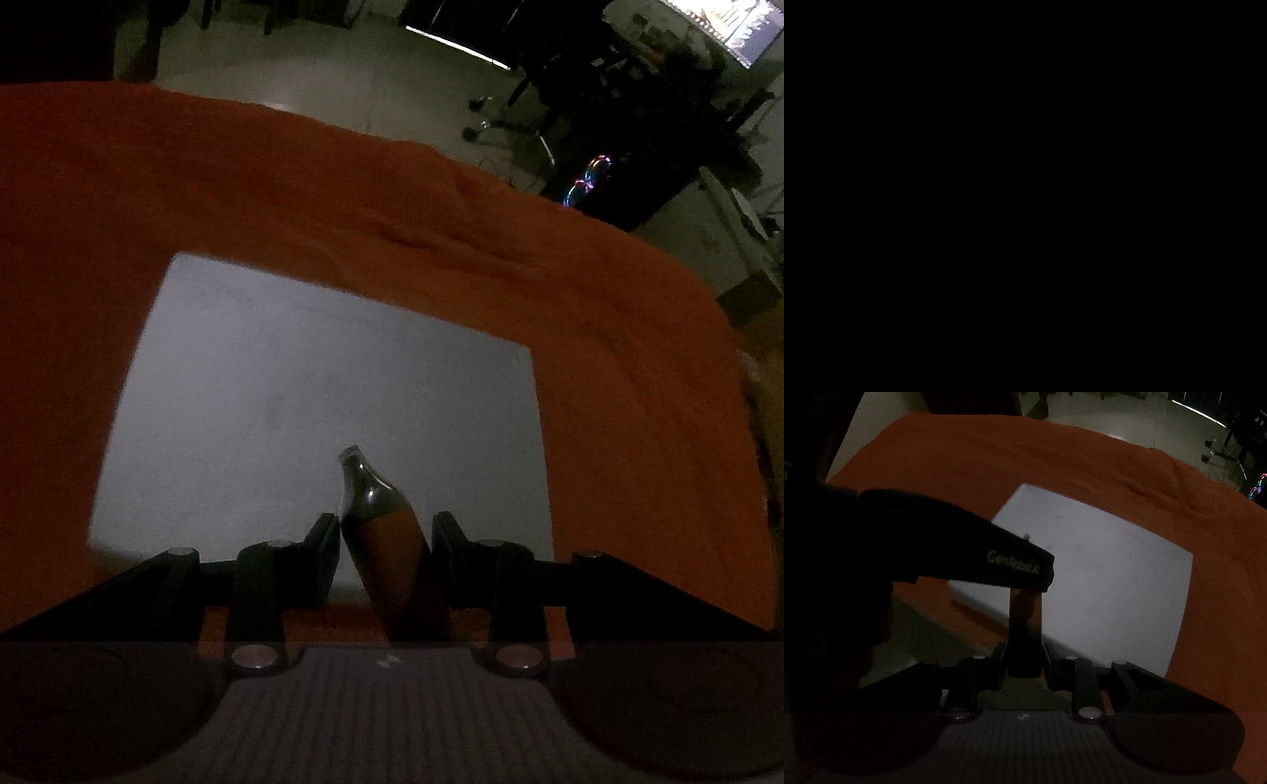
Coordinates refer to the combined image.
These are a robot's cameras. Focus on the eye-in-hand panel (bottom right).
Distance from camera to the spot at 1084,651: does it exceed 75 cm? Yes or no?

no

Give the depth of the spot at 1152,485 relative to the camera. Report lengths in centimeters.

It's roughly 44.7 cm from the lens.

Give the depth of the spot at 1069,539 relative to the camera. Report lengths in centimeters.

Looks like 38.0 cm.

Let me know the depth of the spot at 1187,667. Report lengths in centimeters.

Somewhere near 30.6 cm.

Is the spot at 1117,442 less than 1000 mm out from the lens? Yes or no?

yes

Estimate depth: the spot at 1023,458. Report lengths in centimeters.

About 53.2 cm.

